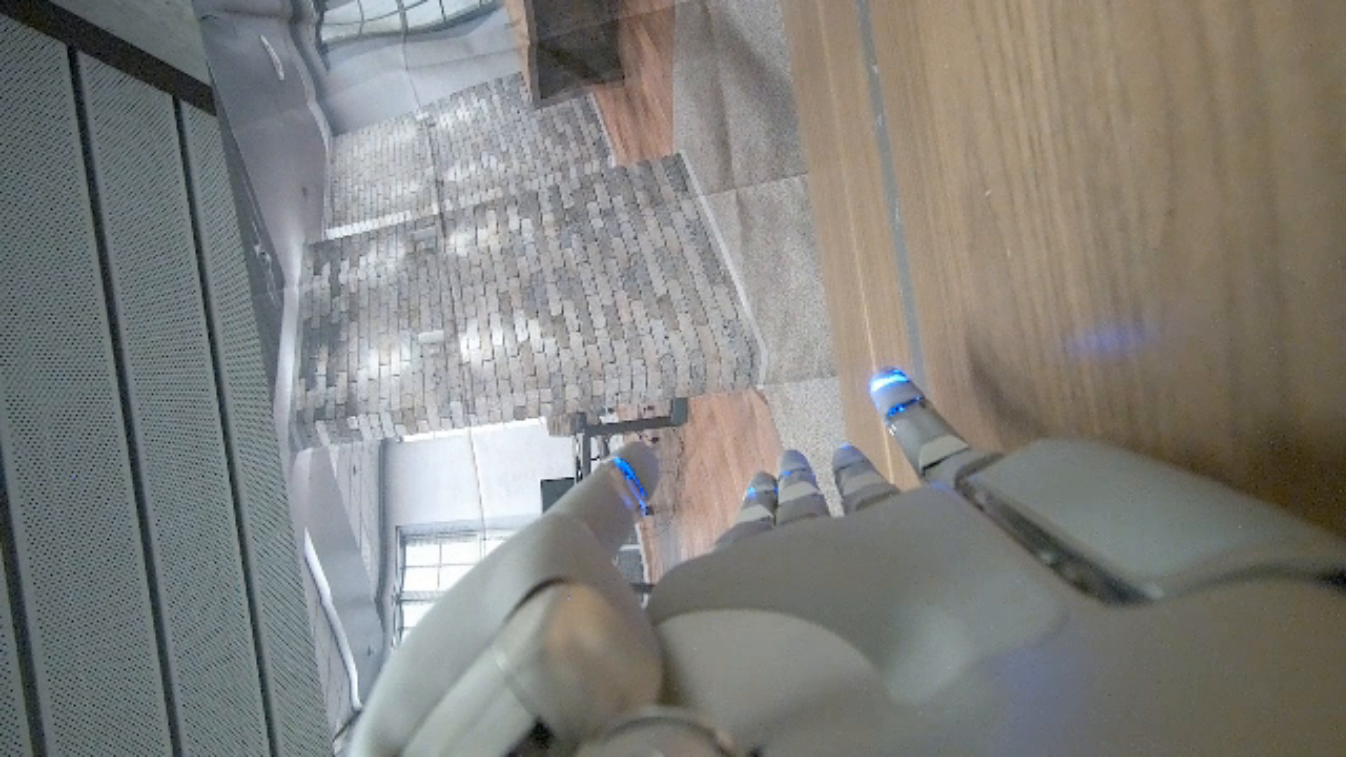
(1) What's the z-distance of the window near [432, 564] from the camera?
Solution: It's 27 inches away.
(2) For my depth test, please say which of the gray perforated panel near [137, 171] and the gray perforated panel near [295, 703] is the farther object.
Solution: My answer is the gray perforated panel near [295, 703].
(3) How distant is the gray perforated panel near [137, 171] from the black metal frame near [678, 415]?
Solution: Somewhere around 61 inches.
